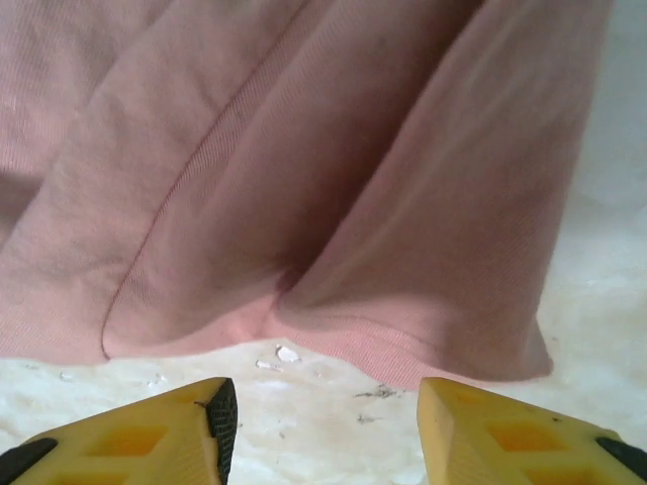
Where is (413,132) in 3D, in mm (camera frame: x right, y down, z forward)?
(18, -23, 81)

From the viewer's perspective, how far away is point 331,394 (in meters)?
0.157

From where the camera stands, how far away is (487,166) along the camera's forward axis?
3.47 inches

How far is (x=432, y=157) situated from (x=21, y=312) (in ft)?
0.337

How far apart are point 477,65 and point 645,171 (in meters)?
0.066

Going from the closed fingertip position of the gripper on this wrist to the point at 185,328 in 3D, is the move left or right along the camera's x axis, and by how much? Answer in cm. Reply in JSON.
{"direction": "left", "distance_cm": 3.7}

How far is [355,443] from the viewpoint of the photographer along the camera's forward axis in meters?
0.168

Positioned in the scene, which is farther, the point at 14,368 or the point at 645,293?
the point at 14,368

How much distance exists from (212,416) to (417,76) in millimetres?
81

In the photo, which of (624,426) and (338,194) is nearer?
(338,194)

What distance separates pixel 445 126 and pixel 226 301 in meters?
0.066

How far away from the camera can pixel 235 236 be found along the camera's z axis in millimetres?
89

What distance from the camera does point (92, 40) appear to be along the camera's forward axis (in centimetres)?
9.2

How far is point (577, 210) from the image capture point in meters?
0.114

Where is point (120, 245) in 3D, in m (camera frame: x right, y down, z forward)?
(-0.048, 0.000, 0.094)

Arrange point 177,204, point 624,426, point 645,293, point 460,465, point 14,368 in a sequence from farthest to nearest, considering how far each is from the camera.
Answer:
1. point 14,368
2. point 624,426
3. point 645,293
4. point 177,204
5. point 460,465

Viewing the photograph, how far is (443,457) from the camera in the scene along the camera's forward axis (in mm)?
75

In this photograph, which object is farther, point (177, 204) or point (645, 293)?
point (645, 293)

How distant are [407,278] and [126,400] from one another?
146 mm

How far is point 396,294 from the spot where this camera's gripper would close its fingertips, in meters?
0.029

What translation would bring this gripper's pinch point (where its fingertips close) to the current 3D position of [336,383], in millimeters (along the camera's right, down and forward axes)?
(4, 18, 61)

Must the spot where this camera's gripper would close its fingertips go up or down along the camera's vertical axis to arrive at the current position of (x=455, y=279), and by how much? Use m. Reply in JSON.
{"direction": "up", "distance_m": 0.028}

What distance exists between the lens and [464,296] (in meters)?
0.094

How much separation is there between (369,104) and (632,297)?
10.7cm

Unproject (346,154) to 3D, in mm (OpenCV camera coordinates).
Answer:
(5, -20, 87)

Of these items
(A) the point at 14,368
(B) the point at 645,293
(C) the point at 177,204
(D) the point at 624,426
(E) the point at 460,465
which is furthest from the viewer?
(A) the point at 14,368

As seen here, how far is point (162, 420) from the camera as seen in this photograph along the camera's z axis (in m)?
0.071
